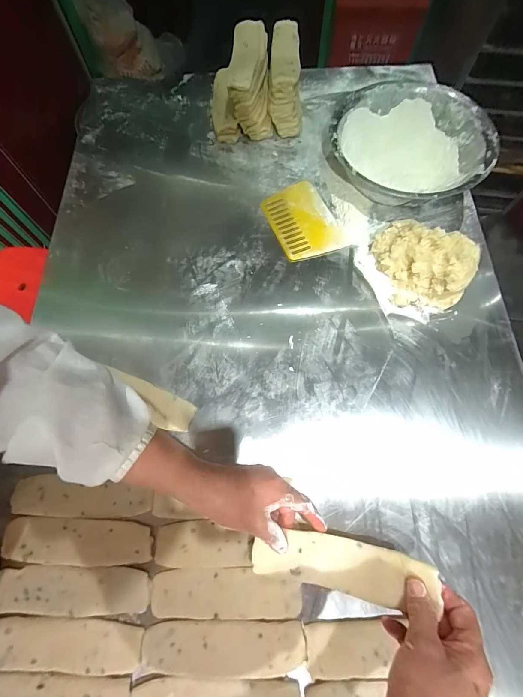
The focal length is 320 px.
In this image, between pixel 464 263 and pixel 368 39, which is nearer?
pixel 464 263

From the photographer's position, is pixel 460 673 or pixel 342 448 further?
pixel 342 448

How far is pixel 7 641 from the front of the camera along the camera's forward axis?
38.3 centimetres

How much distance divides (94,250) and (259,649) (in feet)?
2.195

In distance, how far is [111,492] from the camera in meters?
0.439

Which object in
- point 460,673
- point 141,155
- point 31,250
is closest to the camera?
point 460,673

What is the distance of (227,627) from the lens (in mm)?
387

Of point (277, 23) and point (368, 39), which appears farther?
point (368, 39)

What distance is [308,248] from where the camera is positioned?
57.3cm

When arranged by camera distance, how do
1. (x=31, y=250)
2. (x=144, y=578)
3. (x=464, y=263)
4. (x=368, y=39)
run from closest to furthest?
(x=144, y=578)
(x=464, y=263)
(x=31, y=250)
(x=368, y=39)

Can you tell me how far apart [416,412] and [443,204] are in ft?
1.328

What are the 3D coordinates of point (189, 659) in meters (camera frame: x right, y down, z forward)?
(-0.085, 0.369, 0.377)

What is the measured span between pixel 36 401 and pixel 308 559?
1.056 feet

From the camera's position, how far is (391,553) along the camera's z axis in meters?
0.341

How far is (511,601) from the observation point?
15.51 inches

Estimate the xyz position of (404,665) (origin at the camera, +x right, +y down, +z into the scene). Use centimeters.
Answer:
(11.5, 25.4, 25.4)

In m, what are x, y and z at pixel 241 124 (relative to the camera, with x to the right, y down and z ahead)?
(-0.042, -0.469, 0.660)

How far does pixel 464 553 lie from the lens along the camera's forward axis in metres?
0.413

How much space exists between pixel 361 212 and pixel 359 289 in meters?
0.165

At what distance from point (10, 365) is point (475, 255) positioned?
604mm

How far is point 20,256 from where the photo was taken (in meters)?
1.007

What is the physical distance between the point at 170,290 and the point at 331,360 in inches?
11.86

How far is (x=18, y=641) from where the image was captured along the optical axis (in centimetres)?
38.3
